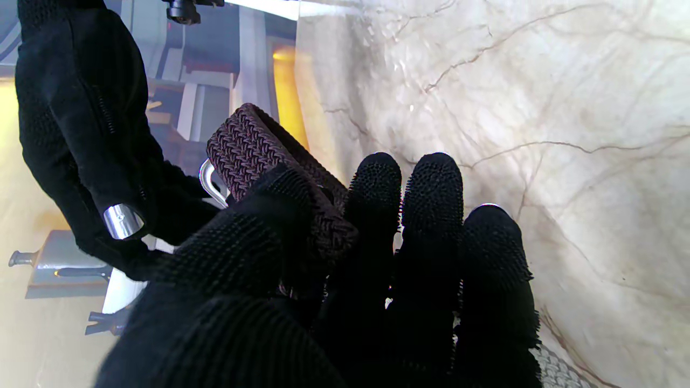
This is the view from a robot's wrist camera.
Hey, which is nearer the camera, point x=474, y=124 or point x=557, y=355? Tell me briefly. The nearer one is point x=557, y=355.
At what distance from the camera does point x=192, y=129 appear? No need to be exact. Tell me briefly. Looks like 615 millimetres.
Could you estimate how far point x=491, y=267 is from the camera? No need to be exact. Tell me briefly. 94 millimetres or so.
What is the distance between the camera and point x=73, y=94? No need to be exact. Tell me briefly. It's about 137 millimetres away.
